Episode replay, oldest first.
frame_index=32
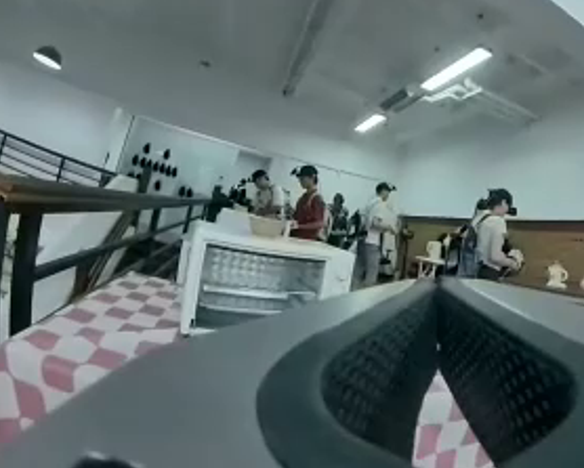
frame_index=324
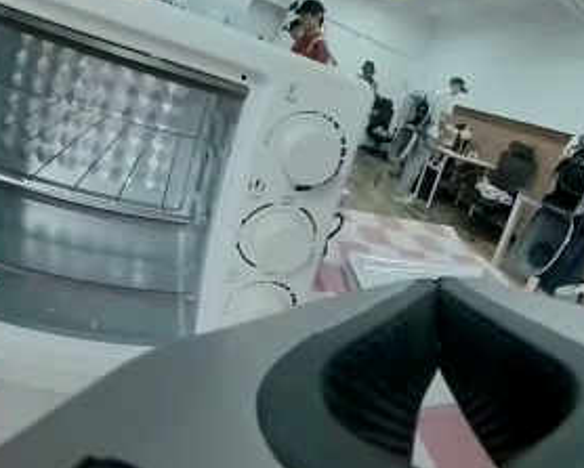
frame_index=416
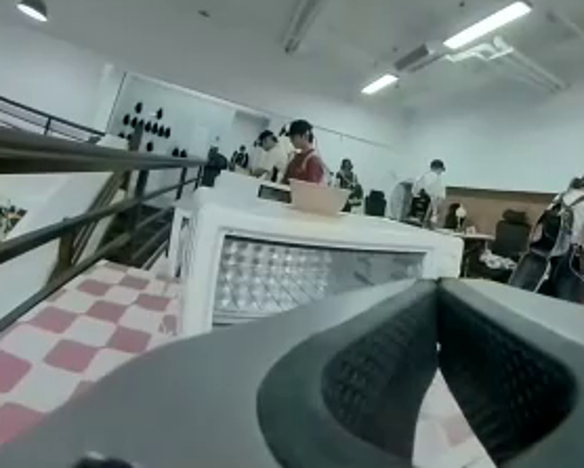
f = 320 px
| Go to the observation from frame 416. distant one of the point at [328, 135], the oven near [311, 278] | the point at [328, 135] |
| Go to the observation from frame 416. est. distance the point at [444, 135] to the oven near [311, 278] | 5.12 meters |
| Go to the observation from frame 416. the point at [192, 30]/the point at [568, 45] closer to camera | the point at [568, 45] |
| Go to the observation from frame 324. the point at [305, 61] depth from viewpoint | 0.19 meters |
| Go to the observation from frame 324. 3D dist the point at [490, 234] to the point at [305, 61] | 3.63 meters |
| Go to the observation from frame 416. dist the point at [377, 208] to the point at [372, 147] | 1.19 meters |
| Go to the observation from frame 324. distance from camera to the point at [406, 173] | 3.47 meters |
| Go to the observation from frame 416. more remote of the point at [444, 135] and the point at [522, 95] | the point at [444, 135] |
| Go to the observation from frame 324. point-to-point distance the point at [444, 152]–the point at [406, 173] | 0.51 meters |
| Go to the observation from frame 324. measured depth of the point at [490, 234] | 3.12 meters |
